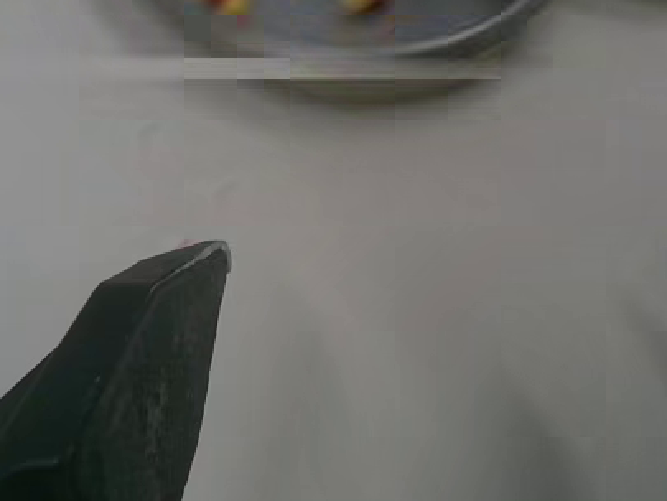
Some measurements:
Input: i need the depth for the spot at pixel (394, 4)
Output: 18.8 centimetres.
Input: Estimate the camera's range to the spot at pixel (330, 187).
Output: 15.7 centimetres.
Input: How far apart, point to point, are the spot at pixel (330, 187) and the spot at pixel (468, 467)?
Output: 7.0 centimetres.
